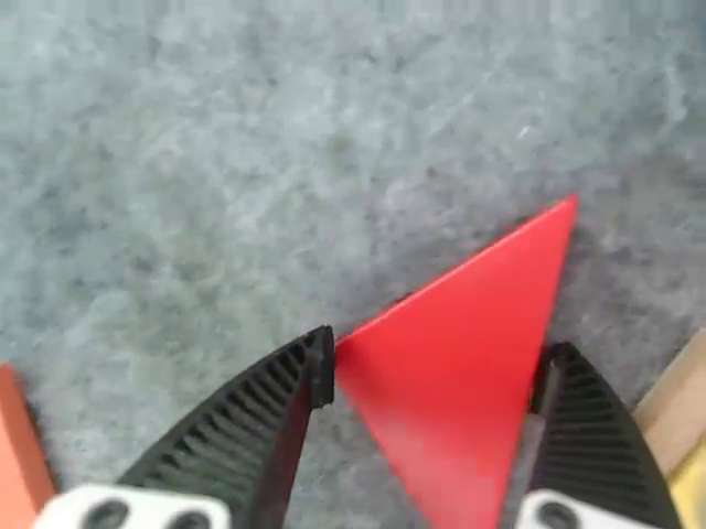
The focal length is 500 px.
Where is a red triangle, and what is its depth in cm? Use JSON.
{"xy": [435, 374], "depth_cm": 11.3}
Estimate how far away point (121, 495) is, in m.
0.07
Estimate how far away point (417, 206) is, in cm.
11.7
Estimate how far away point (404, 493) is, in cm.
13.1
